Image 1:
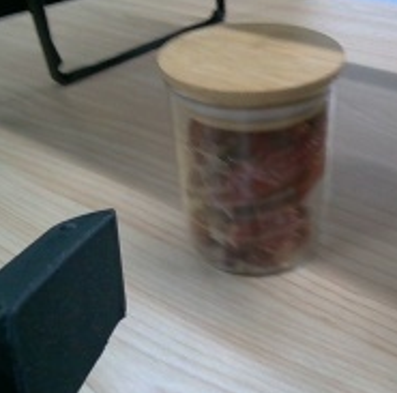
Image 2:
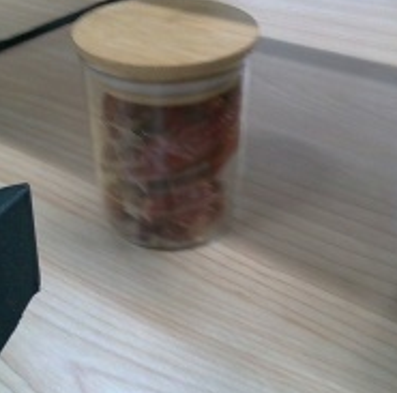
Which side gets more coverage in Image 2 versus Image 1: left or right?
right
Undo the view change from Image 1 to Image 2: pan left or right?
left
